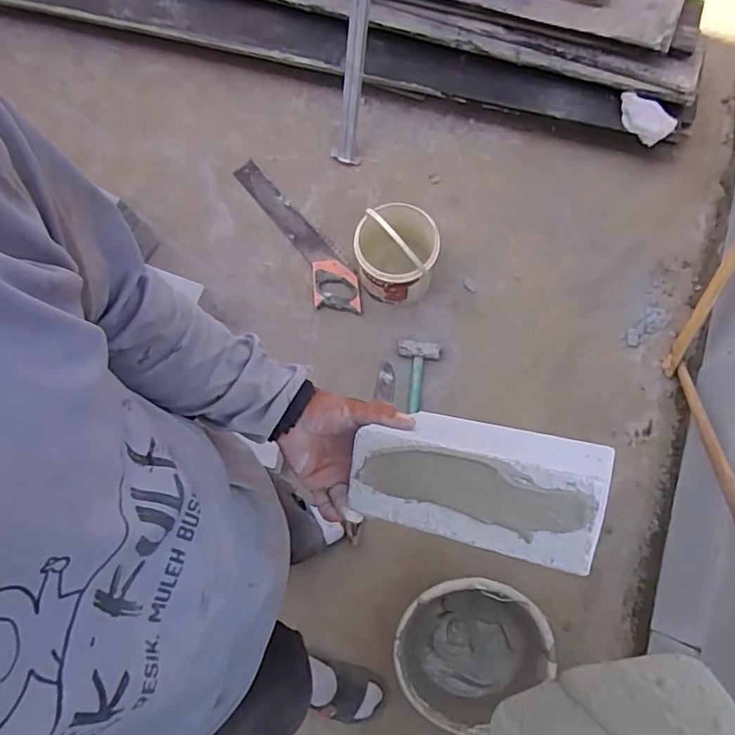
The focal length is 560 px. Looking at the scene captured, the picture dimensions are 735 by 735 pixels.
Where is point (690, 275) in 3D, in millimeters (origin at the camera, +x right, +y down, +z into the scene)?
(823, -234, 1417)

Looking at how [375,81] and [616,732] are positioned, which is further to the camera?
[375,81]

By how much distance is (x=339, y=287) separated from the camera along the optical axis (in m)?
1.432

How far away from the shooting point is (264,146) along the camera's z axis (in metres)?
1.542

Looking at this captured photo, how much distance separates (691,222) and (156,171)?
1.449 metres

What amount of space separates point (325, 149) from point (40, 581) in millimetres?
1508

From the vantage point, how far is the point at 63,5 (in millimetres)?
1705

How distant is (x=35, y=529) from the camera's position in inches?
8.77

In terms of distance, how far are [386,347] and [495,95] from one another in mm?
712

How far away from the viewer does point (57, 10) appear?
5.574ft

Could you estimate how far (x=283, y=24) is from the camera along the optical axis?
1.522 metres

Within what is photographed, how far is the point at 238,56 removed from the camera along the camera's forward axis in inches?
63.80

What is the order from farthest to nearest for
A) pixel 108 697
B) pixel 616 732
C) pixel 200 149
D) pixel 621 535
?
pixel 200 149 > pixel 621 535 > pixel 616 732 > pixel 108 697

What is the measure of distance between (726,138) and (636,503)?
1028 mm

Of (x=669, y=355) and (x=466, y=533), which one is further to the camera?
(x=669, y=355)

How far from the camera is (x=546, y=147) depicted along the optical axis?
1.560 meters

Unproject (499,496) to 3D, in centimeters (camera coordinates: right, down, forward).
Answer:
(10.0, 9.8, 42.0)

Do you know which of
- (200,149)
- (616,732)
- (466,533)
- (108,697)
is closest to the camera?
(108,697)

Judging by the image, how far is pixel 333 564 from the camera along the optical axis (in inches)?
49.47

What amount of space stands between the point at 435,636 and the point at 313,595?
0.939 ft

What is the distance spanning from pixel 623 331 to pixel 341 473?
108.9 centimetres

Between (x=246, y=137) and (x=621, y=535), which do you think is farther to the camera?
(x=246, y=137)

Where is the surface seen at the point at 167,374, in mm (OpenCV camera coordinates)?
(-162, 6, 458)
